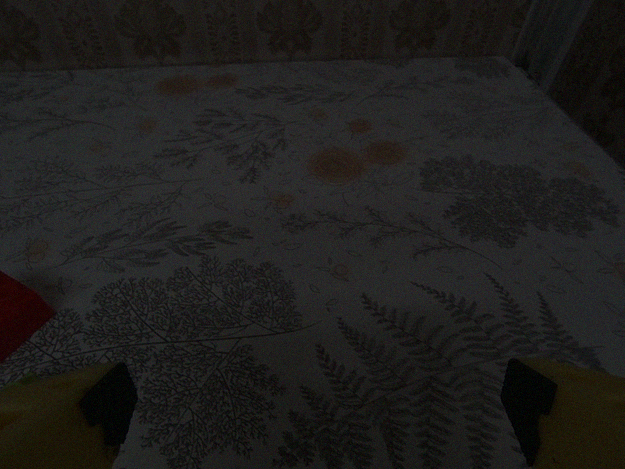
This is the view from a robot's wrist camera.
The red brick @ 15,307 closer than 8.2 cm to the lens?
No.

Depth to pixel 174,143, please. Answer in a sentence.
That's 29.0 cm.

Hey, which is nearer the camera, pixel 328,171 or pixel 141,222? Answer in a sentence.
It looks like pixel 141,222 is nearer.

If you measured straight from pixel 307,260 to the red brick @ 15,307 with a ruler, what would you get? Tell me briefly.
Looks like 14.2 cm.

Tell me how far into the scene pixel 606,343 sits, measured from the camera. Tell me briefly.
Looks like 18.7 cm.

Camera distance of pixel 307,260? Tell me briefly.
21.8 cm, roughly.

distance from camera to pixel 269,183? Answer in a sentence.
I'd estimate 26.1 cm.

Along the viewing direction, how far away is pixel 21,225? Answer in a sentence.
It's roughly 23.0 cm from the lens.

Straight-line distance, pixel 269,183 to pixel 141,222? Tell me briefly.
About 8.5 cm apart.

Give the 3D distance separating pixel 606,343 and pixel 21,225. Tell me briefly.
33.3 cm

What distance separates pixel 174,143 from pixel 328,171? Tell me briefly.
Around 12.1 cm, point to point.

